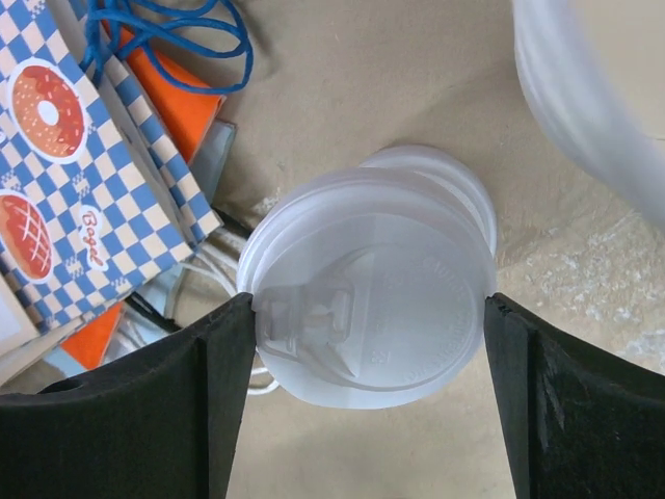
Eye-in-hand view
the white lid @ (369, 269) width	8.6 centimetres.
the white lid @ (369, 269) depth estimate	14.6 centimetres.
